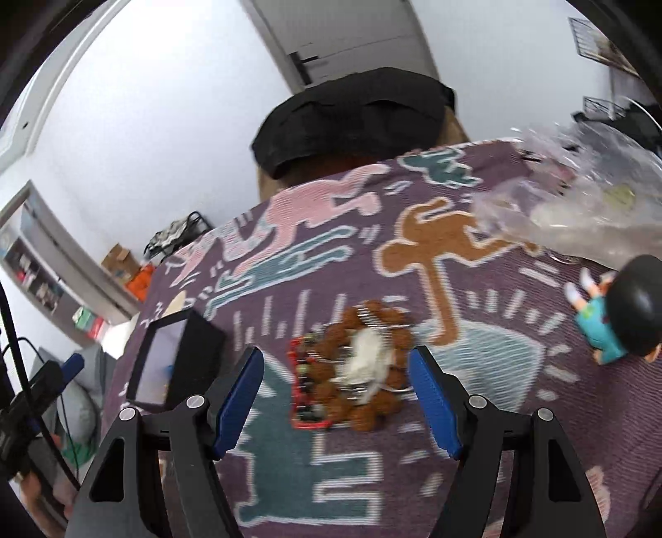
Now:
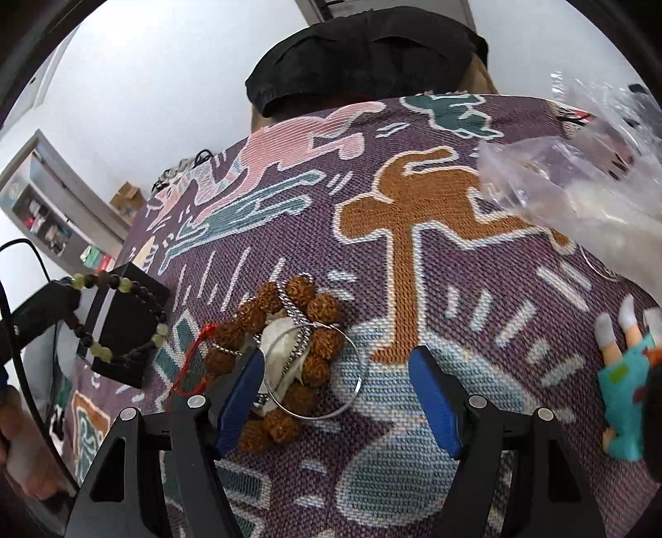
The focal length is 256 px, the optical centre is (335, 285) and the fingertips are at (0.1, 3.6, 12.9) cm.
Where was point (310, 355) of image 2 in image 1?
[397, 347]
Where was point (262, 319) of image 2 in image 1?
[344, 334]
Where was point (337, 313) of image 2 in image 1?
[404, 318]
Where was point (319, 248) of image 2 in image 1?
[370, 282]
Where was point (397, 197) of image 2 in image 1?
[418, 240]
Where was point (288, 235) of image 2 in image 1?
[340, 276]
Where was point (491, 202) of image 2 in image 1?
[482, 233]
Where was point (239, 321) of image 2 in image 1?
[325, 340]
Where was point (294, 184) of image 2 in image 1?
[330, 238]
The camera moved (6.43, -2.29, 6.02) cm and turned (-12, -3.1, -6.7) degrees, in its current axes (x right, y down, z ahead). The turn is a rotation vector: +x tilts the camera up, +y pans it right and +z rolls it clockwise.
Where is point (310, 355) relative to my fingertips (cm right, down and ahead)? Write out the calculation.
In image 1: (397, 347)
Lens distortion: small
Without the rotation = (397, 347) rotated by (12, 3.1, 6.7) degrees = (405, 300)
Shift in x = 405 - 310 = 95 px
Pixels from centre = 405 - 335 = 70 px
Depth = (focal length × move right - pixels from centre × move ahead) / shift = (256 × 6.43 - 70 × 6.02) / 95 = (1646.08 - 421.4) / 95 = 1224.68 / 95 = 12.9 cm
Right of the camera ≈ -1.3 cm
Down from the camera ≈ 3.7 cm
From the fingertips = (right, down, depth) - fingertips = (-1.3, 3.7, 12.9) - (0.1, 3.6, 12.9) = (-1.4, 0.1, 0.0) cm
If I closed now, would that point be between the fingertips? yes
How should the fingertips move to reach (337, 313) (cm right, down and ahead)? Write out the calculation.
In image 1: (404, 318)
Lens distortion: small
Without the rotation = (404, 318) rotated by (12, 3.1, 6.7) degrees = (417, 273)
Shift in x = 417 - 337 = 80 px
Pixels from centre = 417 - 335 = 82 px
Depth = (focal length × move right - pixels from centre × move ahead) / shift = (256 × 6.43 - 82 × 6.02) / 80 = (1646.08 - 493.64) / 80 = 1152.44 / 80 = 14.4 cm
Right of the camera = (x - centre x) × depth / focal length = (337 - 335) × 14.4 / 256 = 0.1 cm
Down from the camera = (y - centre y) × depth / focal length = (313 - 285) × 14.4 / 256 = 1.6 cm
From the fingertips = (right, down, depth) - fingertips = (0.1, 1.6, 14.4) - (0.1, 3.6, 12.9) = (0.0, -2.0, 1.5) cm
If I closed now, would that point be between the fingertips? no
